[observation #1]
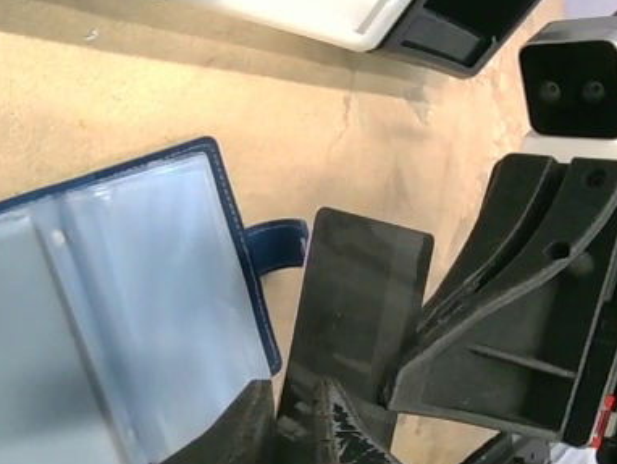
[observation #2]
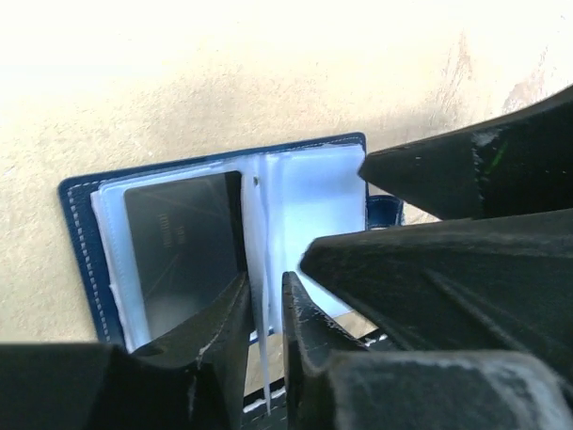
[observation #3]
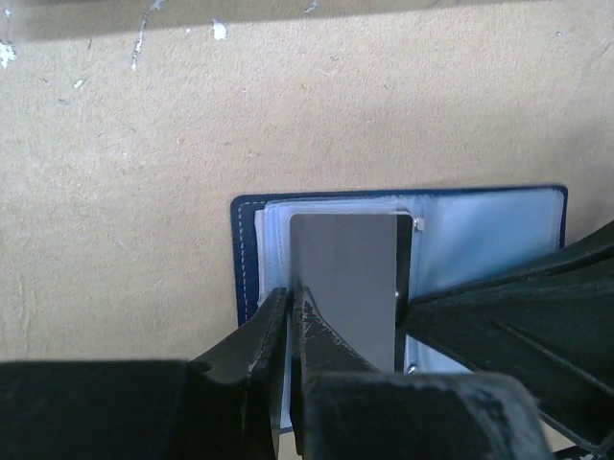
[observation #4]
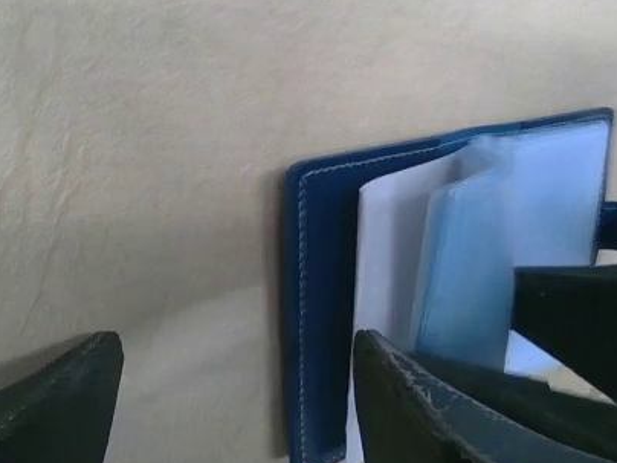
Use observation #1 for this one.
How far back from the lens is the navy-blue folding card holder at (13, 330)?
0.176 m
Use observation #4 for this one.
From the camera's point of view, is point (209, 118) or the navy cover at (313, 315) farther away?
the navy cover at (313, 315)
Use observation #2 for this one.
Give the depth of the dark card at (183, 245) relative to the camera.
0.167 m
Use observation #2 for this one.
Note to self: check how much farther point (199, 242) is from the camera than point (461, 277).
0.084 m
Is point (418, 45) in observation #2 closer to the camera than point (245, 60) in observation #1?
yes
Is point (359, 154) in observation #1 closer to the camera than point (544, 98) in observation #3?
no
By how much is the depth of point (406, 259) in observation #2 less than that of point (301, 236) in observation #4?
0.076 m
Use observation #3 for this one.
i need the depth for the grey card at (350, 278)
0.162 m
